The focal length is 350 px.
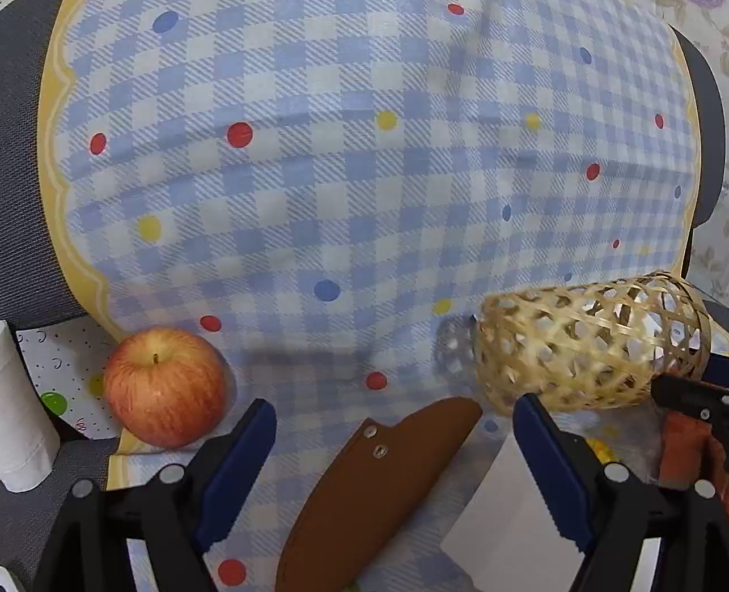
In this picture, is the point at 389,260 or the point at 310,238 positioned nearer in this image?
the point at 310,238

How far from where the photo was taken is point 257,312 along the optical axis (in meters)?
0.210

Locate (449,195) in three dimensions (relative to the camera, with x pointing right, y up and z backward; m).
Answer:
(0.049, 0.059, -0.193)

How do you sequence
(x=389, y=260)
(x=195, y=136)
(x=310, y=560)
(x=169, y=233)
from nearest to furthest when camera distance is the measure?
(x=310, y=560), (x=195, y=136), (x=169, y=233), (x=389, y=260)

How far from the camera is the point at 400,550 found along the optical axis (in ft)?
0.413

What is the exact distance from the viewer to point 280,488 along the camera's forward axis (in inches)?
6.42

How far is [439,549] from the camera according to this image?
0.123 m

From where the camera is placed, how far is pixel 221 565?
0.123 metres

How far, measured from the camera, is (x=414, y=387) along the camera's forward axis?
0.239 m

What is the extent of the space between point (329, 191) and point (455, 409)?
0.126 metres

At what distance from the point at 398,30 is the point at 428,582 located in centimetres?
26.0

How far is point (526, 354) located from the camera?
15.2cm

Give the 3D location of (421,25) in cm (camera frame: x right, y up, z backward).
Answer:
(2.6, 14.3, -14.1)

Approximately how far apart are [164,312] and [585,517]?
0.228 meters

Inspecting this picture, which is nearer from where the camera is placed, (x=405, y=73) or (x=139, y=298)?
(x=405, y=73)

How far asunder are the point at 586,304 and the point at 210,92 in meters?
0.215

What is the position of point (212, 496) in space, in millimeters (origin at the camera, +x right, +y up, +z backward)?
(-37, -46, -66)

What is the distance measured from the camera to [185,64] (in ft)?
0.424

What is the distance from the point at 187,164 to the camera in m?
0.149

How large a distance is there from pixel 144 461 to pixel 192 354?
8.1 cm

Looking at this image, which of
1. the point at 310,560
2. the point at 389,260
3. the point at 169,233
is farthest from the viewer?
the point at 389,260

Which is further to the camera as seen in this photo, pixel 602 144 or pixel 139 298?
pixel 602 144

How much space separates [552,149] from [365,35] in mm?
148
